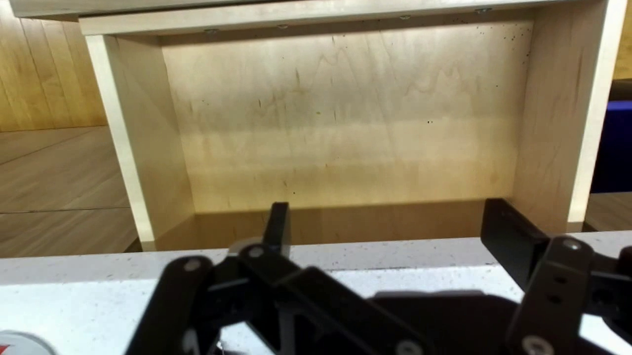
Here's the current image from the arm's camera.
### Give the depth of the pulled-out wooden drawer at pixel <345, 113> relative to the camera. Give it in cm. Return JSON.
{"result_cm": 35.2}

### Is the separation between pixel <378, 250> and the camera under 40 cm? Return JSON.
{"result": true}

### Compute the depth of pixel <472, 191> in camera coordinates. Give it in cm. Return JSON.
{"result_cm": 37.4}

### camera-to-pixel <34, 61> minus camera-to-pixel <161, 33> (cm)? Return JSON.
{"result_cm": 77.1}

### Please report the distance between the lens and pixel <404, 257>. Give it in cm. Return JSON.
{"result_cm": 24.7}

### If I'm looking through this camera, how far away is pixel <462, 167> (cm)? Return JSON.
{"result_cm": 36.5}

